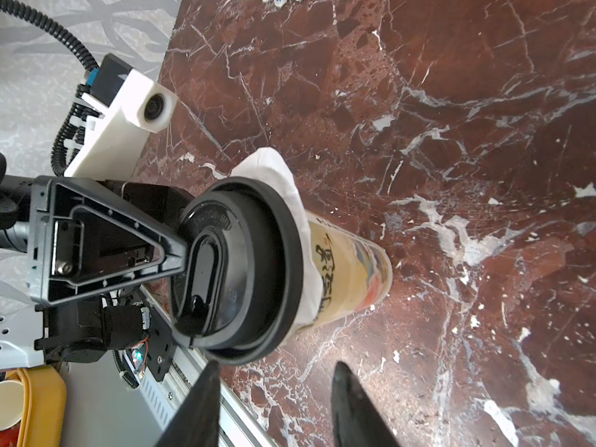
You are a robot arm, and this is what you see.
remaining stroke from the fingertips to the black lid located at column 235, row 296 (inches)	1.5
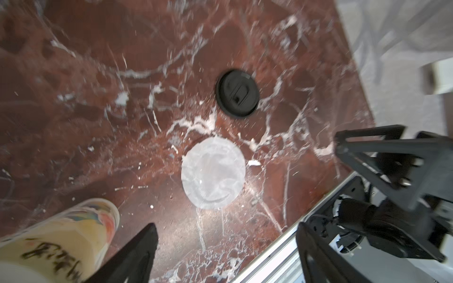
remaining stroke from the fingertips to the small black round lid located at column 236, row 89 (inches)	9.1
